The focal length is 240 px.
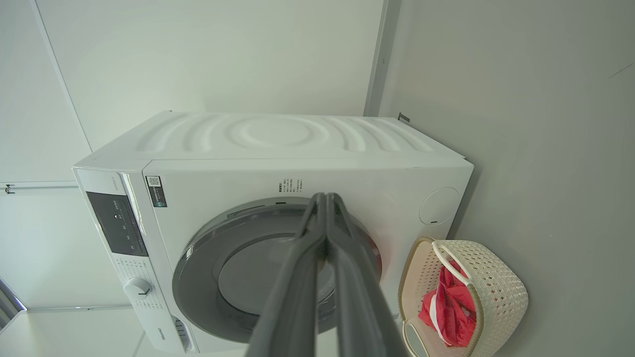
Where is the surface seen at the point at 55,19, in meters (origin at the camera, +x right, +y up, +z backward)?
(-0.785, 0.526, -0.681)

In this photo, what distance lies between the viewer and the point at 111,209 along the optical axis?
0.432m

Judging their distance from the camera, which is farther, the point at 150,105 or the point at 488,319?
the point at 150,105

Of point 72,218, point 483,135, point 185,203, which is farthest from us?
point 72,218

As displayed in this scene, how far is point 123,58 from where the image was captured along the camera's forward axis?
76.4cm

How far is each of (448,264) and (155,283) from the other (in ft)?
1.971

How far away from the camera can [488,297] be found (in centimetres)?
40.4

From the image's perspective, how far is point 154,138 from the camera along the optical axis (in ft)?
1.764

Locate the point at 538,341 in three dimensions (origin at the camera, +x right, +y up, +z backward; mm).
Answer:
(394, -261, -407)

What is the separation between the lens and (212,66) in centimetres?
81.8

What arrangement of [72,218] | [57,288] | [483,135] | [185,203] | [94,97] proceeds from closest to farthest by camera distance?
[185,203]
[483,135]
[94,97]
[72,218]
[57,288]

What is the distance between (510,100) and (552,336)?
0.431m

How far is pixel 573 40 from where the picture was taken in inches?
14.75

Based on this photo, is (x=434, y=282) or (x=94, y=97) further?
(x=94, y=97)

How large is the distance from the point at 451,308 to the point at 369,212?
0.870 ft

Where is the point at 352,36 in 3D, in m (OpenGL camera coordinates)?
(0.123, 0.535, -0.822)

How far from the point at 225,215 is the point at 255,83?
0.594 m

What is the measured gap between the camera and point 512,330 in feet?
1.342

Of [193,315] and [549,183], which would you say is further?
[193,315]

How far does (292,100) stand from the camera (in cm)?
91.4

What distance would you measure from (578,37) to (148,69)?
1.078 meters

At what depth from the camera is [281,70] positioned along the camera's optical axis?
852 millimetres

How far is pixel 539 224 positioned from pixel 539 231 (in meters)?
0.013
